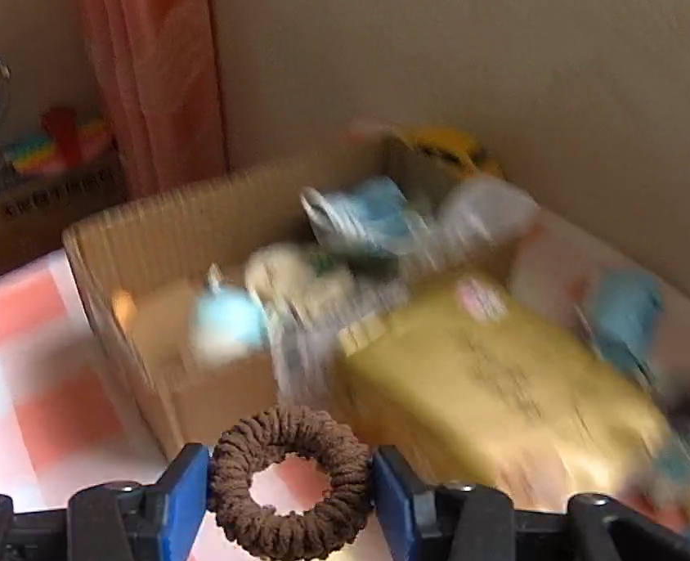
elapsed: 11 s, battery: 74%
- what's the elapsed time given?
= 11 s
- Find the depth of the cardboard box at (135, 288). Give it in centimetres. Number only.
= 36.3
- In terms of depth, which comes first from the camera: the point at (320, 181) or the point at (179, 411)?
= point at (179, 411)
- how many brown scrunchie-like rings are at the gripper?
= Just one
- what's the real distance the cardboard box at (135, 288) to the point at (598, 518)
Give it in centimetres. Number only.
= 32.6
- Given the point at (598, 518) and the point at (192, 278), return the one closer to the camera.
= point at (598, 518)
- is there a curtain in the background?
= Yes, a reddish-pink curtain hangs at the upper left.
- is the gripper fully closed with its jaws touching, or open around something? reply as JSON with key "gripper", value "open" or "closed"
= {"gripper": "open"}
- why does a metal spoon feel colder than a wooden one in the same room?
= Metal conducts heat away from your hand faster than wood does.
